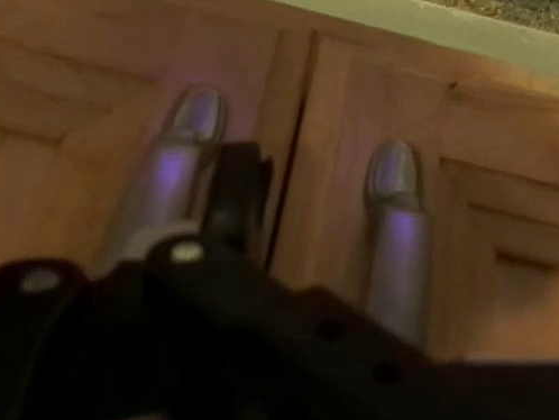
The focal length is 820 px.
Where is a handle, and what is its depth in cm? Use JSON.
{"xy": [391, 182], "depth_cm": 20.9}
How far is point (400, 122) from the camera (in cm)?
23.1
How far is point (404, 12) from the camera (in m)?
0.75
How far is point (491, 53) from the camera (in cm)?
74.0
